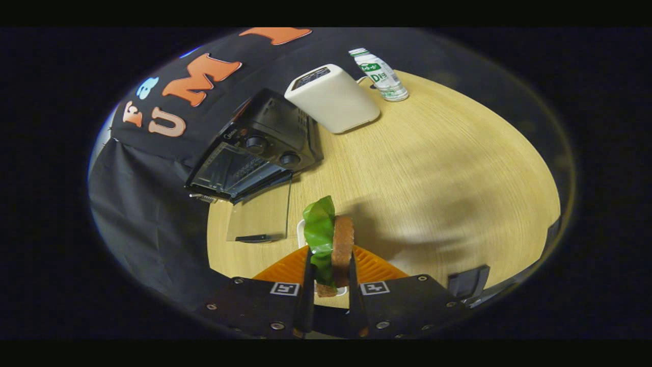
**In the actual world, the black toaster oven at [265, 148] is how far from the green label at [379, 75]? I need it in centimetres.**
About 27.8 cm.

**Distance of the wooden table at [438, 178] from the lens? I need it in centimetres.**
About 19.2 cm.

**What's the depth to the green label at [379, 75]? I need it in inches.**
About 9.8 in.

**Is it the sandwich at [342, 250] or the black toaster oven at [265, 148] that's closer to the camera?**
The sandwich.

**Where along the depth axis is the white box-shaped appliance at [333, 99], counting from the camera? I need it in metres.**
About 0.259 m.

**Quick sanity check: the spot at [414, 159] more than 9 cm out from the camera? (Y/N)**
Y.

